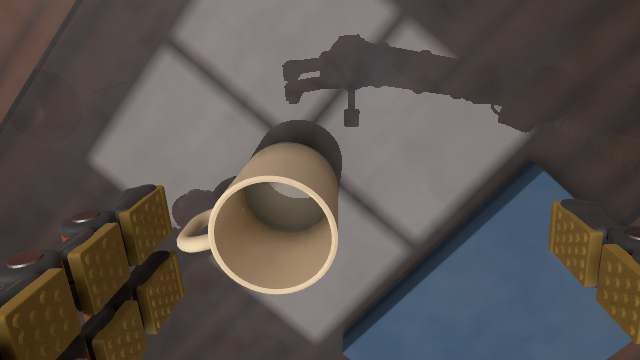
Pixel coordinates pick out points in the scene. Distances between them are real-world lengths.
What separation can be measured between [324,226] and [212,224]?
0.101 meters

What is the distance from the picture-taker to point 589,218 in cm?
14.1

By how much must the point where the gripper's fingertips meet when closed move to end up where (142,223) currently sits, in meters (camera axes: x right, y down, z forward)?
(-0.069, -0.005, -0.018)

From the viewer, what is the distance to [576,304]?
15.18 inches

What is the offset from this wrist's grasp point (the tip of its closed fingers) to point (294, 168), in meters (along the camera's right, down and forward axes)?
(-0.030, -0.026, 0.148)

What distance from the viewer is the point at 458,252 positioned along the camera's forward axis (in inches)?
14.83

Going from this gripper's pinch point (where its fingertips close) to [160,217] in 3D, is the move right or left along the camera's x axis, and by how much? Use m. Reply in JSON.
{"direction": "left", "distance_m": 0.068}

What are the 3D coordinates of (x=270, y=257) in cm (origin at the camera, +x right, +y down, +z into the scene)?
(-3.8, 5.9, 35.9)

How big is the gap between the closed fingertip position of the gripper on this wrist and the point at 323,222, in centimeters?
21.9

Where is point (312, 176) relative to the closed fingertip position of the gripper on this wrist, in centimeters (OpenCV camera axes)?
(-1.8, -2.1, 15.1)

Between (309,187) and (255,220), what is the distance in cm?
11.2

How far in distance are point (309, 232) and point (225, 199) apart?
0.109m

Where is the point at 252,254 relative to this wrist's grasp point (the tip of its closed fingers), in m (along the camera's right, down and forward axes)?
(-0.063, 0.037, 0.184)

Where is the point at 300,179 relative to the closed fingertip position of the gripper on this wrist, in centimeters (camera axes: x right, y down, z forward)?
(-2.5, -1.9, 13.2)

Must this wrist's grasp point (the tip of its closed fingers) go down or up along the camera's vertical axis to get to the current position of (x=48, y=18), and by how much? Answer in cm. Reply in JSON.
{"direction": "up", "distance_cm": 14.4}

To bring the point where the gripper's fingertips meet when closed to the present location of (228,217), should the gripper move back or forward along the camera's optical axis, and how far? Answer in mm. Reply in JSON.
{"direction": "forward", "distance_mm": 176}

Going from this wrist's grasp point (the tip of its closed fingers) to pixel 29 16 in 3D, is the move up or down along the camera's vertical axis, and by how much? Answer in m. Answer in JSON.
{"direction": "up", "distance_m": 0.146}

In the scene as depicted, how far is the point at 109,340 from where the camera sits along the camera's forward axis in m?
0.128

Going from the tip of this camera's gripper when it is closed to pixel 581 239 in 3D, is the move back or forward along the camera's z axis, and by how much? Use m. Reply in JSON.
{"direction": "back", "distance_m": 0.030}

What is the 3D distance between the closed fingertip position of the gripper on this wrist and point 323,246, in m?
0.177
